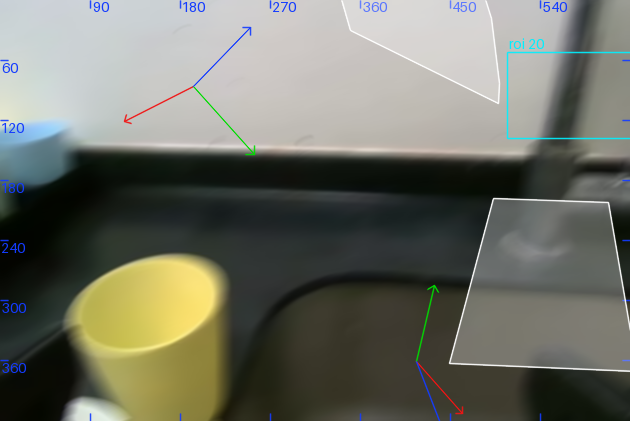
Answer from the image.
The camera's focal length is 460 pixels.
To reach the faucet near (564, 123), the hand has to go right.
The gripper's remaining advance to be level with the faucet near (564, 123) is 28 cm.
